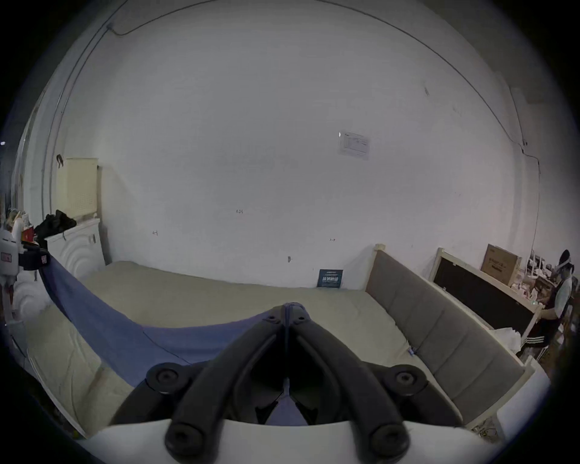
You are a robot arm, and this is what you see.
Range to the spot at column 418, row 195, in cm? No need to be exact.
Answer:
Roughly 109 cm
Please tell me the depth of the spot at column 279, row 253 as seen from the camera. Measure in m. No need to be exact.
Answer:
Roughly 1.10 m
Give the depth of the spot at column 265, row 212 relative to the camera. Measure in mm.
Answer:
Roughly 1029 mm
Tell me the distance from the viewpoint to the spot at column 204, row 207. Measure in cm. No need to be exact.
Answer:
Roughly 99 cm
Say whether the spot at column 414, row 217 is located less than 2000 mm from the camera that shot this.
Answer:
Yes
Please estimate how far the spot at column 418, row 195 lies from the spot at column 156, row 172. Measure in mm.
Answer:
Roughly 1930 mm
